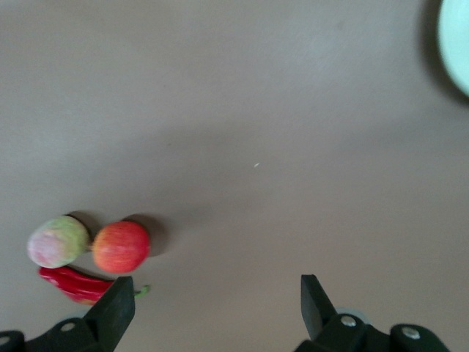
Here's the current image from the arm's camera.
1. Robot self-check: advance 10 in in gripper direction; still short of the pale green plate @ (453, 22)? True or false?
false
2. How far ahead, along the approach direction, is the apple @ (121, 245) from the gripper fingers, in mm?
~232 mm
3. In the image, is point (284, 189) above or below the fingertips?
above
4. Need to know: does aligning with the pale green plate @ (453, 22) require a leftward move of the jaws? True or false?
false
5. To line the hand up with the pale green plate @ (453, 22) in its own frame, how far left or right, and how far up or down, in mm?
right: 281 mm, up: 228 mm
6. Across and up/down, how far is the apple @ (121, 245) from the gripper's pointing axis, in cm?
left: 15.0 cm, down: 6.4 cm
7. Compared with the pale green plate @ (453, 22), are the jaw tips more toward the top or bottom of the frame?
bottom
